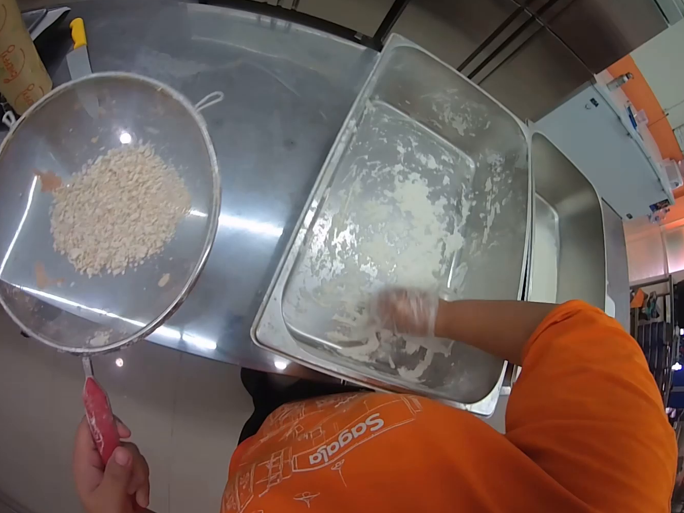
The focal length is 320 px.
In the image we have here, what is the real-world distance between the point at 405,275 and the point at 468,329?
164mm

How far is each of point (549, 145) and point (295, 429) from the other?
780 millimetres

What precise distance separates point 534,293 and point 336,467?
2.214 ft

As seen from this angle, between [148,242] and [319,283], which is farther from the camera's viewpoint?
[319,283]

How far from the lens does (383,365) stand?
1.530 ft

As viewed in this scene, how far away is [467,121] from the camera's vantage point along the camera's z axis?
548 millimetres

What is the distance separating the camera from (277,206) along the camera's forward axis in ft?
1.526

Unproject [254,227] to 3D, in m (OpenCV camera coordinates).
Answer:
(-0.126, -0.043, 0.444)

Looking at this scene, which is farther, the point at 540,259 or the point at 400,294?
the point at 540,259

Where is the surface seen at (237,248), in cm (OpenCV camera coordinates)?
(-15.3, -1.2, 44.5)

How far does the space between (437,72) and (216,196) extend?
479 millimetres

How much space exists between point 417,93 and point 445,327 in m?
0.434

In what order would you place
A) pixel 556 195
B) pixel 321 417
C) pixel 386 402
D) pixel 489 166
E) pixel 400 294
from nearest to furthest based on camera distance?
pixel 386 402 < pixel 321 417 < pixel 400 294 < pixel 489 166 < pixel 556 195

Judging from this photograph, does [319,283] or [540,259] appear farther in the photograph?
[540,259]

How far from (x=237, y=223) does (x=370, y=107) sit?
1.104 ft

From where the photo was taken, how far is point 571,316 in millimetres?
247

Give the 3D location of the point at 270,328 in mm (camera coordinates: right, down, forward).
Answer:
(-65, 65, 279)

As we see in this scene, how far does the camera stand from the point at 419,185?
564 millimetres

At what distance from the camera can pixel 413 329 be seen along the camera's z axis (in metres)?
0.400

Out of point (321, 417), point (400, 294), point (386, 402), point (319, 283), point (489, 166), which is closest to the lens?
point (386, 402)

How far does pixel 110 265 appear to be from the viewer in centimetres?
21.5

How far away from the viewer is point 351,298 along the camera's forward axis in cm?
47.2

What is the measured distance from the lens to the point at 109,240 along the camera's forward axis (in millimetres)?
215
